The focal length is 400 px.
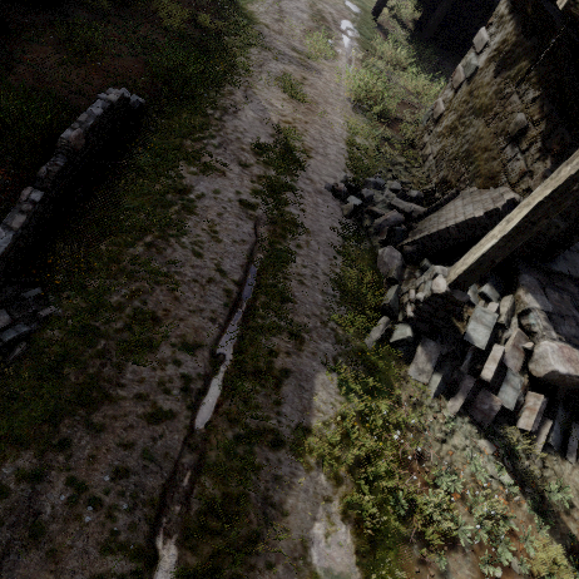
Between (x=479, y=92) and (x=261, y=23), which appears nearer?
(x=479, y=92)

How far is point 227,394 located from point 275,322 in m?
1.36

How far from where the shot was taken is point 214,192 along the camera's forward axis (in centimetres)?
722

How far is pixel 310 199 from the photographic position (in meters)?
8.06

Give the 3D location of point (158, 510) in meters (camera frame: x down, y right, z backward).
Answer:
(2.21, -1.30, -3.97)

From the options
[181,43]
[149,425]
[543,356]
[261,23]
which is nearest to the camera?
[149,425]

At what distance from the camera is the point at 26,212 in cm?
499

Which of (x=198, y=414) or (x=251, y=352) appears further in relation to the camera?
(x=251, y=352)

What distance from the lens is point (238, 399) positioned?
500 cm

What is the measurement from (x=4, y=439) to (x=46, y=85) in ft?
22.3

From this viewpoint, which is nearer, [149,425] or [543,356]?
[149,425]

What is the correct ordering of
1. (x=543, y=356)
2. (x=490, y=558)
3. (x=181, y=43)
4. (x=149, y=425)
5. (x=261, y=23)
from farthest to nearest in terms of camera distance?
(x=261, y=23)
(x=181, y=43)
(x=543, y=356)
(x=490, y=558)
(x=149, y=425)

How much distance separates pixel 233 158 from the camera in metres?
8.04

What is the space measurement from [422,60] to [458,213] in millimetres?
12687

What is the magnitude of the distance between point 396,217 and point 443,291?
8.55 ft

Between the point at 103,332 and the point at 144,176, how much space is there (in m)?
3.23

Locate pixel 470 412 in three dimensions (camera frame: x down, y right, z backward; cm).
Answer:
(195, 285, -625)

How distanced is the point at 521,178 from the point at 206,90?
276 inches

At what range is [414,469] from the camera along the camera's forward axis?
5.31 metres

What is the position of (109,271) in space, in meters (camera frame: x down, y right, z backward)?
(-0.24, -2.47, -5.53)

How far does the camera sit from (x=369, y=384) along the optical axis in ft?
19.1

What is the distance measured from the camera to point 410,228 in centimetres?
834

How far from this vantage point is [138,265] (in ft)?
18.6
